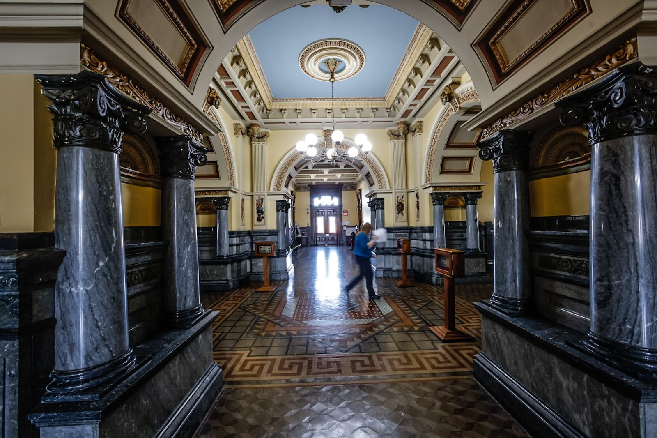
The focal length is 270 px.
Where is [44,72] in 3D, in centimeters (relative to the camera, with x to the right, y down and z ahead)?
(-167, -86, 160)

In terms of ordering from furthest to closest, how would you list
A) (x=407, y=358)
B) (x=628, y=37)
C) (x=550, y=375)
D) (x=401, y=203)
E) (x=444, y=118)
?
(x=401, y=203) → (x=444, y=118) → (x=407, y=358) → (x=550, y=375) → (x=628, y=37)

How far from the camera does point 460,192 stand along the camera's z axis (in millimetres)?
7363

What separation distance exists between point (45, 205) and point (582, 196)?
3.90 metres

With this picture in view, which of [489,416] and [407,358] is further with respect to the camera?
[407,358]

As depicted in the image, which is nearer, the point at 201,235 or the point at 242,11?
the point at 242,11

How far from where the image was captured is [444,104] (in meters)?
6.32

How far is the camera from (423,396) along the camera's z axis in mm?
2588

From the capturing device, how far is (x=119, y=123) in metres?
1.79

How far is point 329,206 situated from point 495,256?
56.8 ft

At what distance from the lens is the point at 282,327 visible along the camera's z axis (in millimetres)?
4395

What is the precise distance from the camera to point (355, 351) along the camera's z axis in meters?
3.53

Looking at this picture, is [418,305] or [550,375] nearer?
[550,375]

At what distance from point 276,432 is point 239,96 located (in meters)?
6.33

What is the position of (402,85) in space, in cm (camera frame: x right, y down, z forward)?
(173, -313, 638)

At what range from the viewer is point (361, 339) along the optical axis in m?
3.88

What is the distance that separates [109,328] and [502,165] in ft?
11.5

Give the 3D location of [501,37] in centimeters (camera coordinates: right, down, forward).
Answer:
(160, -168, 251)

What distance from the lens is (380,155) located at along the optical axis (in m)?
8.34

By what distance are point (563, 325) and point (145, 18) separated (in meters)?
4.17

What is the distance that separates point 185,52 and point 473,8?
2.67 meters

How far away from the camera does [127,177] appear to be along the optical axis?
232 cm

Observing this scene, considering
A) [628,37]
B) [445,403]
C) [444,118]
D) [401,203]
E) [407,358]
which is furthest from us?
[401,203]
